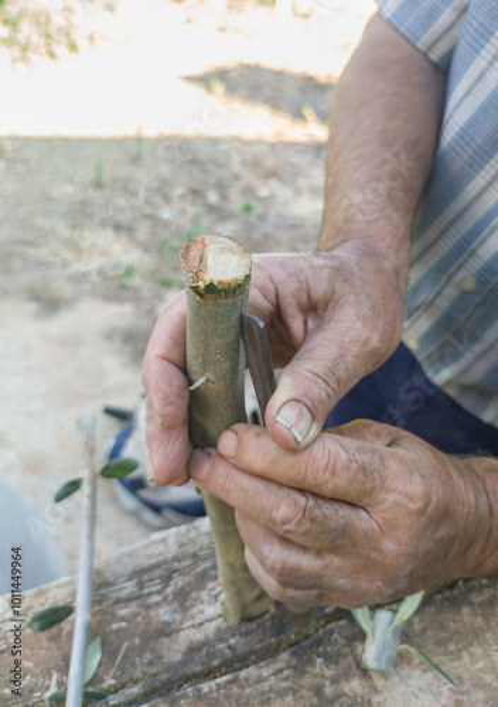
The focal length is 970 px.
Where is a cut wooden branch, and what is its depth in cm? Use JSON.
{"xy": [219, 393], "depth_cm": 49.0}
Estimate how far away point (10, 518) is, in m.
0.641
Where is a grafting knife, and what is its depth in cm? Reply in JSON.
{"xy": [265, 393], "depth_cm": 49.6}
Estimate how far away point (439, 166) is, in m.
0.677
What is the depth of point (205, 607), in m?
0.575
